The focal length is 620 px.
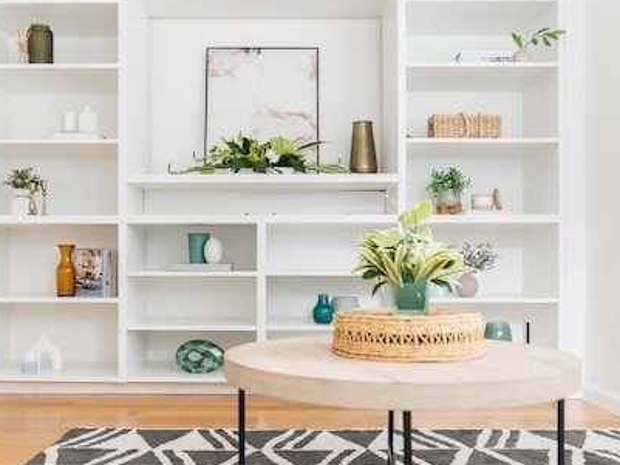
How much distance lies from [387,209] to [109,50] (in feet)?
6.10

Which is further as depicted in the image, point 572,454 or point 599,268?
point 599,268

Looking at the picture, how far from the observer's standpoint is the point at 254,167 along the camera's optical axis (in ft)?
10.5

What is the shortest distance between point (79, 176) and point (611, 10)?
9.37 feet

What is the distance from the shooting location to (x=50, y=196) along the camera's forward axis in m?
3.55

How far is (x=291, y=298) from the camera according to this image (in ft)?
11.7

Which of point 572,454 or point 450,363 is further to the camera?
point 572,454

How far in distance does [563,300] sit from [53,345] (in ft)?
8.70

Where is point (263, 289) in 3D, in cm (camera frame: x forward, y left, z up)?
(312, 24, -29)

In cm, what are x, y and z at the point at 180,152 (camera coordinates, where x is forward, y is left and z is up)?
(358, 75, 46)

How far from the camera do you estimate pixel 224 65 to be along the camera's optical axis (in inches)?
141

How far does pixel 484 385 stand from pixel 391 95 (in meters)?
2.41

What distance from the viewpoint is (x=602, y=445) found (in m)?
2.30

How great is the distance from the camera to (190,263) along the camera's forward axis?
3.30 meters

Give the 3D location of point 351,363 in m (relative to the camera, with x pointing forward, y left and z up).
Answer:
(1.34, -0.09, -0.28)

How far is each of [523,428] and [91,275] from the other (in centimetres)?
224

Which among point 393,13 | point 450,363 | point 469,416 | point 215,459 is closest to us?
point 450,363

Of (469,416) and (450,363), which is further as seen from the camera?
(469,416)

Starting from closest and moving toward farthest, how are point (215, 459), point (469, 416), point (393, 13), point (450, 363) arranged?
point (450, 363), point (215, 459), point (469, 416), point (393, 13)

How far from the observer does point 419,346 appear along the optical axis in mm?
1352

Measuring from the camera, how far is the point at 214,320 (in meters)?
3.36

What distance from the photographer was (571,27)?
10.7ft

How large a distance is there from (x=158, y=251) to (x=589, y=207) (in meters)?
2.30
